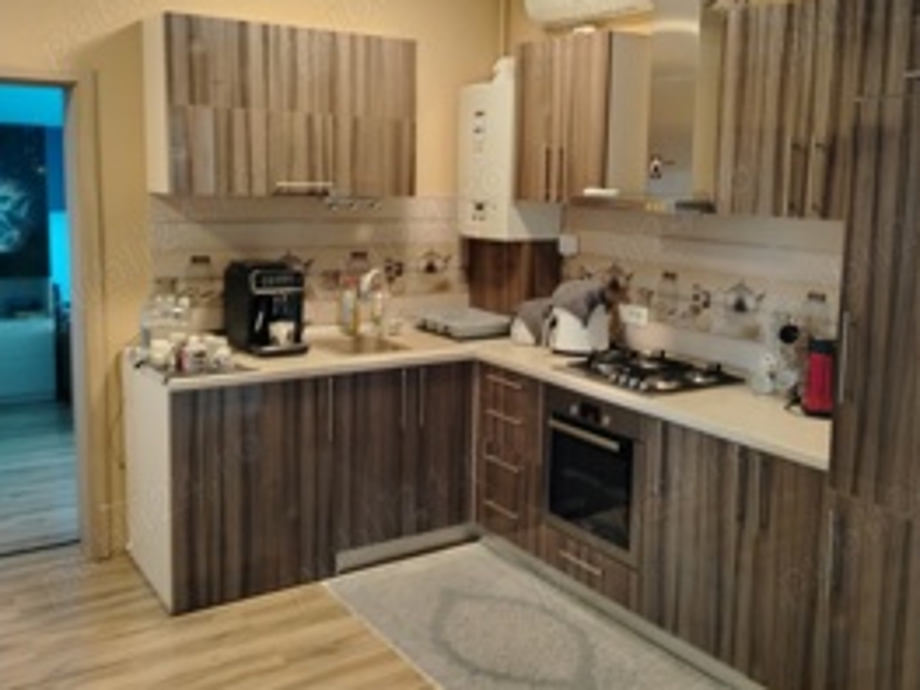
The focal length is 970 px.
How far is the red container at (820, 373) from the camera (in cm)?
326.7
